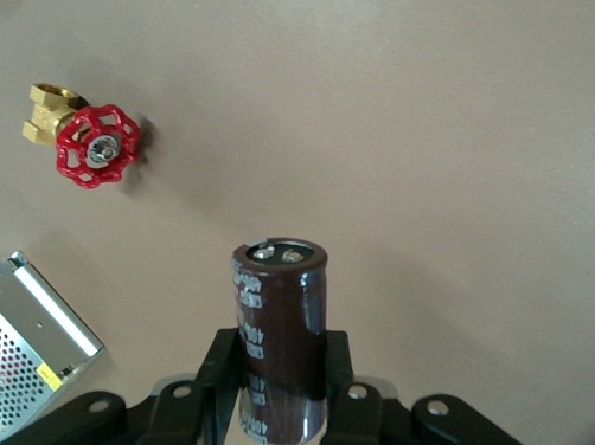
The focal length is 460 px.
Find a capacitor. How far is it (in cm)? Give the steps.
Location: (280, 342)
Edge pixels: (243, 343), (326, 343)
Apparent size = 326 − 243 = 83 px
Actual size ≈ 2.6 cm
Depth = focal length × actual size / apparent size = 460 × 2.6 / 83 = 14.4 cm
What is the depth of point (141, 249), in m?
0.308
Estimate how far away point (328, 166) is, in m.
0.265
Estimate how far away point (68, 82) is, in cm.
29.7
